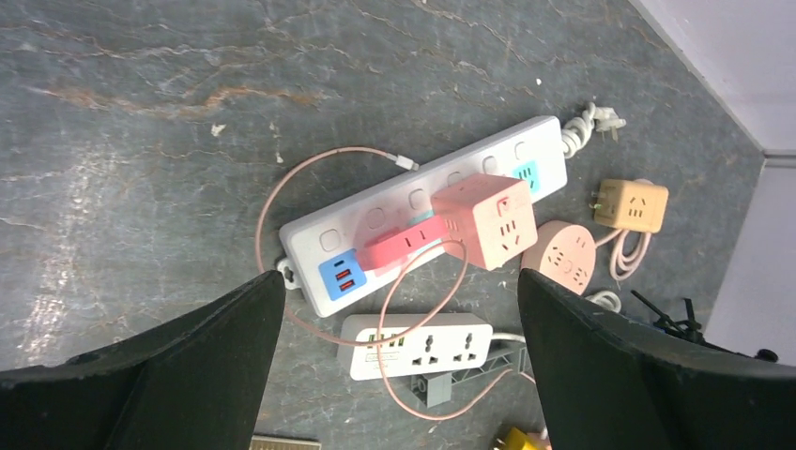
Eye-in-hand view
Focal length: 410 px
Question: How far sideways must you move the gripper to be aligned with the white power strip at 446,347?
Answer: right: 1.7 inches

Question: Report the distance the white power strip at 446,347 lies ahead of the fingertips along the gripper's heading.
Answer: 3.1 inches

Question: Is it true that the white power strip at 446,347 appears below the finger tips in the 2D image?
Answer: yes

